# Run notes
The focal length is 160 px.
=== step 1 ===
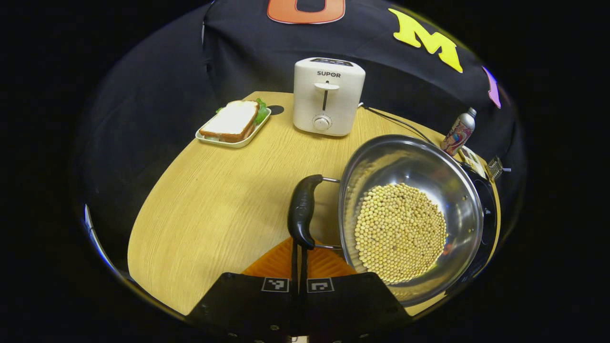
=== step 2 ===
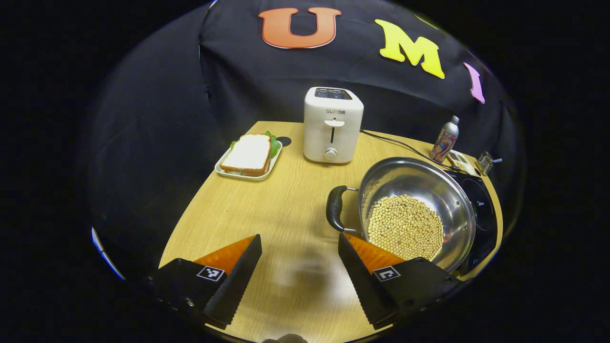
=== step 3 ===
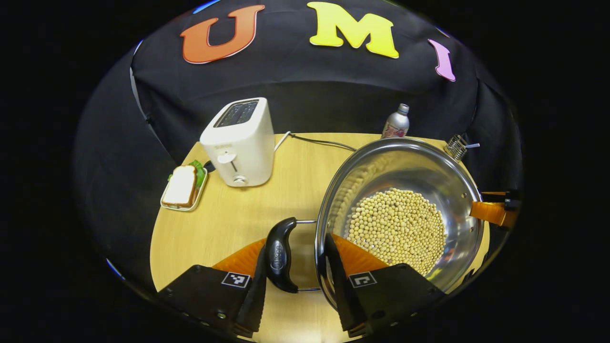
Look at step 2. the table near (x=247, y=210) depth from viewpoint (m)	0.249
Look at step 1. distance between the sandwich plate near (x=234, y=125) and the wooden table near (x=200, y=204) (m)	0.164
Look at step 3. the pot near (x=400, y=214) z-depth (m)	0.174
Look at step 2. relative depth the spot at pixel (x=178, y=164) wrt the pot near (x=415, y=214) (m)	0.201
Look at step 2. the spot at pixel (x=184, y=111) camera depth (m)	0.382
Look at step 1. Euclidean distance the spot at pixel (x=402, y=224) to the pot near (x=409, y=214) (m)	0.023
